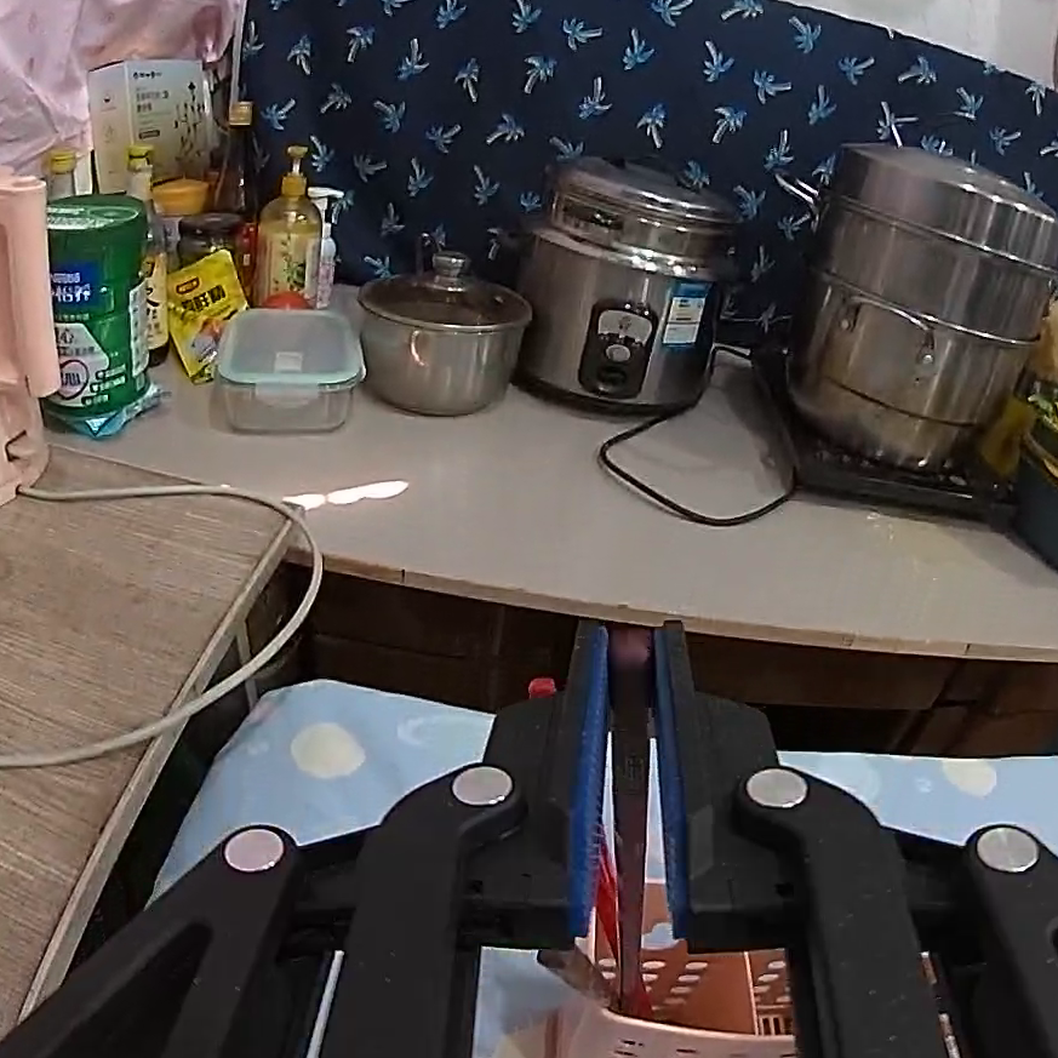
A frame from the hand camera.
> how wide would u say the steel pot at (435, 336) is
0.174 m
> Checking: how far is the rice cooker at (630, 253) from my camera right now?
0.757 m
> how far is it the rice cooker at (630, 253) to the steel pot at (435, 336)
0.217 m
